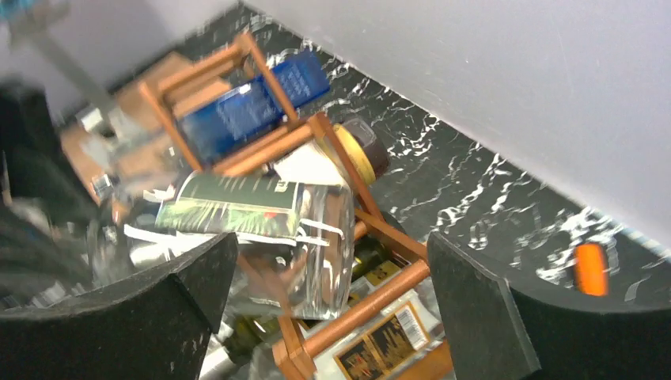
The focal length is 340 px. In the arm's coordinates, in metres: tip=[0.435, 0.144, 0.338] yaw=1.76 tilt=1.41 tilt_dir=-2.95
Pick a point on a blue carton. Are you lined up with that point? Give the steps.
Blue carton: at (240, 116)
Where the gripper would land if lowered straight down: (340, 342)
Offset right in the picture ≈ -0.110 m
Offset up in the picture ≈ 0.227 m
Picture right, in the arm's axes = (cos(yaw), sin(yaw)) = (cos(1.76), sin(1.76)) = (-0.188, 0.982)
Picture up, in the arm's axes = (-sin(yaw), cos(yaw)) = (-0.982, -0.188)
Move = offset right × picture right + offset up × picture up = -0.110 × (-0.188, 0.982) + 0.227 × (-0.982, -0.188) = (-0.202, -0.151) m
New position = tip + move = (0.435, 0.144) + (-0.202, -0.151) = (0.233, -0.007) m
Length of the move = √((-0.202)² + (-0.151)²) = 0.252 m
Lined up (within 0.02 m)? 0.252 ≥ 0.02, so no
